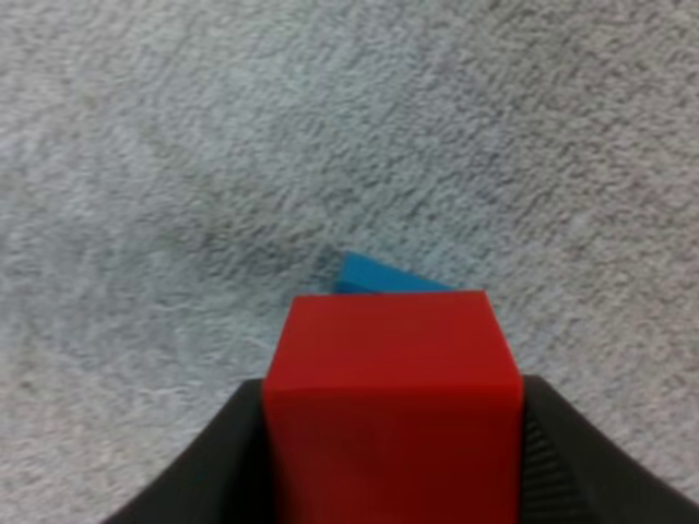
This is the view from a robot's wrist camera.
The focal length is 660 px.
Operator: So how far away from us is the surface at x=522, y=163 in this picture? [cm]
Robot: 18.1 cm
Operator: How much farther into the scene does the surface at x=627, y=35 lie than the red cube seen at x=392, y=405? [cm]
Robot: 6.6 cm
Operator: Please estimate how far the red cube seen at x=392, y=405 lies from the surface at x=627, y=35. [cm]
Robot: 12.4 cm
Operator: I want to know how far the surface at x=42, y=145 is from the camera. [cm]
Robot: 18.7 cm
